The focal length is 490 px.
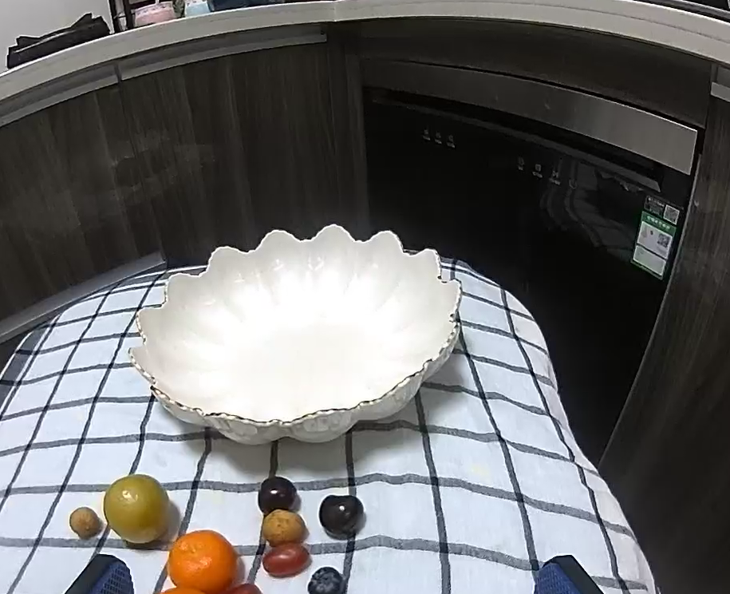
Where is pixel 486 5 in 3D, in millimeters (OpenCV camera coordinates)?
(148, -365, 513)

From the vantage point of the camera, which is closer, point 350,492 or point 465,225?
point 350,492

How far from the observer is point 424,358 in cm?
40.4

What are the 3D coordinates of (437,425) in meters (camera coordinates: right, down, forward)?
(0.057, 0.099, 0.372)

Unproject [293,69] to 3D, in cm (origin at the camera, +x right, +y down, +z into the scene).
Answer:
(-11.6, -40.5, 79.3)

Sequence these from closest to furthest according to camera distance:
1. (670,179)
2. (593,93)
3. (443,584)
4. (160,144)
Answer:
(443,584) < (670,179) < (593,93) < (160,144)

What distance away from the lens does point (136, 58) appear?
25.08 inches

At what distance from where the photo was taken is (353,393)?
401 millimetres

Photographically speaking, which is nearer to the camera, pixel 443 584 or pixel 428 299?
pixel 443 584

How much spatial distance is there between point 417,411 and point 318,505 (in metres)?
0.115

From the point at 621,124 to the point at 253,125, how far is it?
1.900 feet

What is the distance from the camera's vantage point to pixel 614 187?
498 mm

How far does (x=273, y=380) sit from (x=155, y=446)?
0.118 m

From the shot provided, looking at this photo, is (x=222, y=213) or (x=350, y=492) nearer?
(x=350, y=492)

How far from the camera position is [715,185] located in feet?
1.264

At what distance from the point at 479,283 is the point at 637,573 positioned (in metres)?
0.359

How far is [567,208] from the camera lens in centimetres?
57.3

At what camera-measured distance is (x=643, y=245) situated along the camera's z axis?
487 millimetres

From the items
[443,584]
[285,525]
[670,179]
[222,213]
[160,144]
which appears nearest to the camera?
[443,584]

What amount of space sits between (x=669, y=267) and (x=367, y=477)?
39.5 centimetres

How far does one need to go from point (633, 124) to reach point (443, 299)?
0.291 meters

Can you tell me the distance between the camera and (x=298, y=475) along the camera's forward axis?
1.115 feet

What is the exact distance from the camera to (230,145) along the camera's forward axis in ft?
2.599
